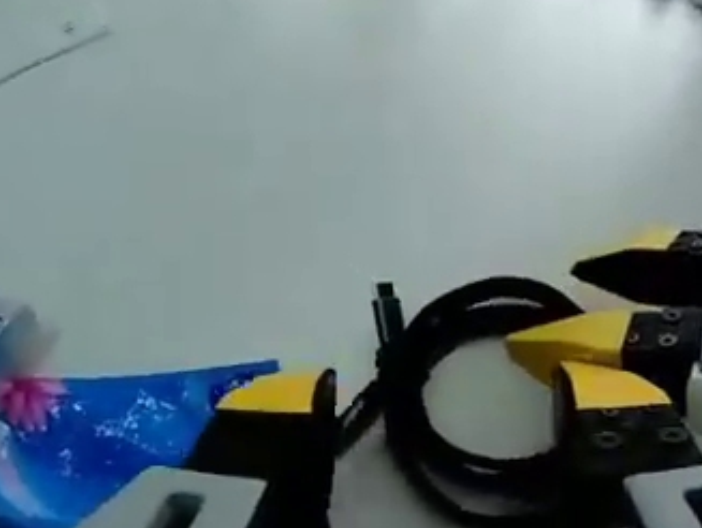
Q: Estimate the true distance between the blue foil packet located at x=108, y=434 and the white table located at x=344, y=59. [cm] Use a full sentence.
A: The distance separating the blue foil packet located at x=108, y=434 and the white table located at x=344, y=59 is roughly 27.0 centimeters.
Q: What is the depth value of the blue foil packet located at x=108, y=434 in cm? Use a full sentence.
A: The camera sees the blue foil packet located at x=108, y=434 at a depth of 14.7 centimeters.
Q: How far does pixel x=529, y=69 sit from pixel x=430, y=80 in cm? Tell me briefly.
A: The estimated distance from pixel x=529, y=69 to pixel x=430, y=80 is 9.2 centimeters.
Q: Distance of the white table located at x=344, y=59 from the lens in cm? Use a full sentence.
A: The estimated depth of the white table located at x=344, y=59 from the camera is 29.5 centimeters.
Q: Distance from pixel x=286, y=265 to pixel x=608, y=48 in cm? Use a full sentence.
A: A straight line from pixel x=608, y=48 to pixel x=286, y=265 would be 38.2 centimeters long.
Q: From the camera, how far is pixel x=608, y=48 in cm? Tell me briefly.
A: Looking through the camera, pixel x=608, y=48 is about 35.7 centimeters away.
